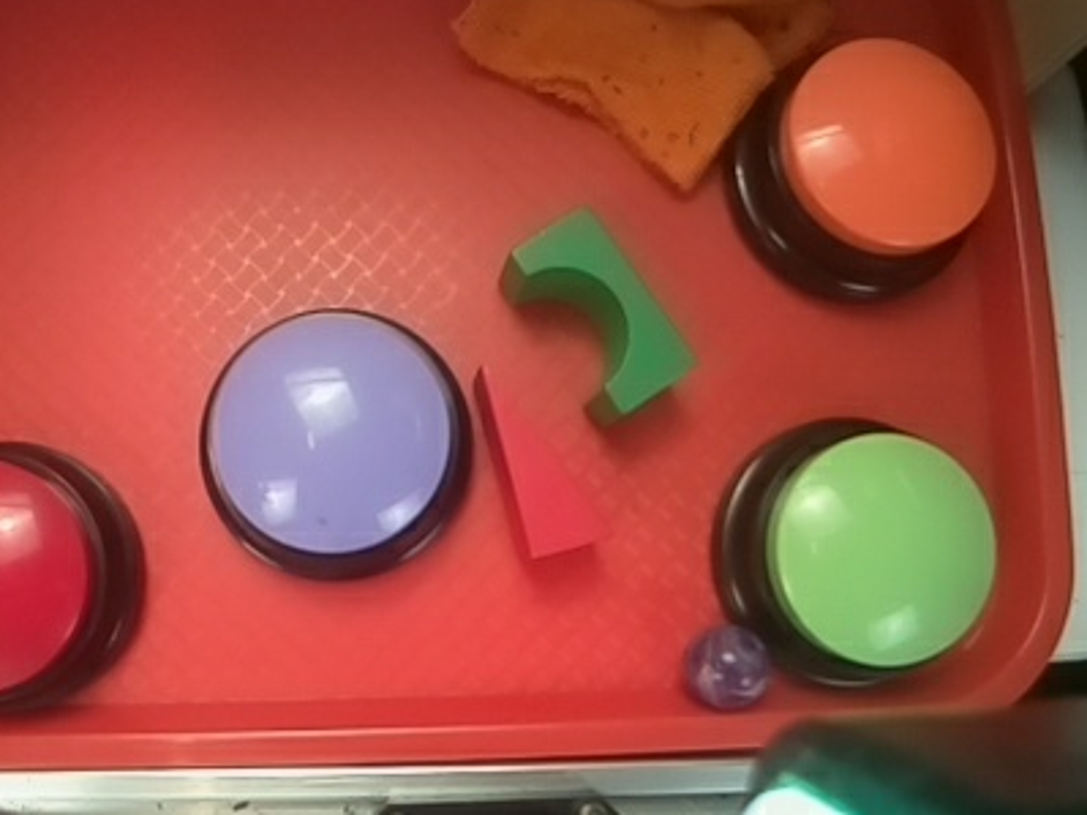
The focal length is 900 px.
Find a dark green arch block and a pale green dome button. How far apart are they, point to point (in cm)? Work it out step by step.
Dark green arch block: pixel (603, 314), depth ≈ 28.8 cm
Pale green dome button: pixel (884, 549), depth ≈ 26.4 cm
Difference in the image plane ≈ 10.9 cm
Depth difference = 28.8 - 26.4 = 2.4 cm
Straight-line distance = √(difference in the image plane² + depth difference²) = √(10.9² + 2.4²) = 11.2 cm
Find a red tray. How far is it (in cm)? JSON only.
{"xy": [137, 151], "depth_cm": 30.5}
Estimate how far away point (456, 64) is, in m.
0.307
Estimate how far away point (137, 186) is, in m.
0.305
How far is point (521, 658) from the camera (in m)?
0.297
